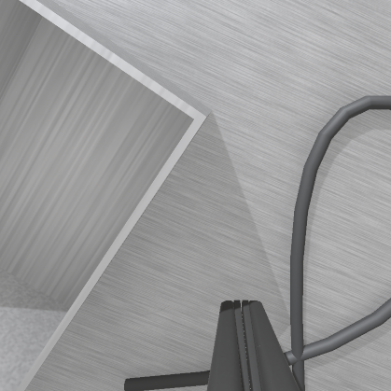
Determine whether the tray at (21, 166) is positioned to the right of the gripper in the frame. Yes or no?
=> No
in the cam frame, jaws up or down toward the tray
Reply in plain English.
=> In the wrist camera image, pointing straight at the tray requires the gripper to move up.
Project the fingertip-to-tray vector onto the approach axis: how long is it? Reply in plain English.
=> In the gripper's forward direction, the gap from the tips to the tray measures 0.019m.
